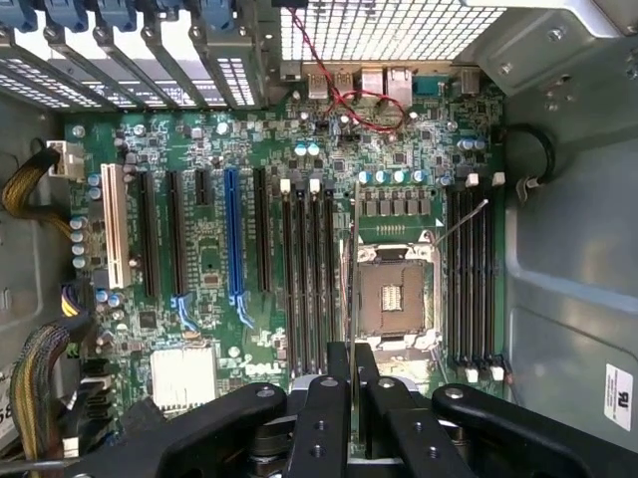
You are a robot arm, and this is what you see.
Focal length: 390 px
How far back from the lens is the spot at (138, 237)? 29 centimeters
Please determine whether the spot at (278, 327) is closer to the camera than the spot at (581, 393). No
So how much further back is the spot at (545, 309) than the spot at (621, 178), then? 7 centimeters
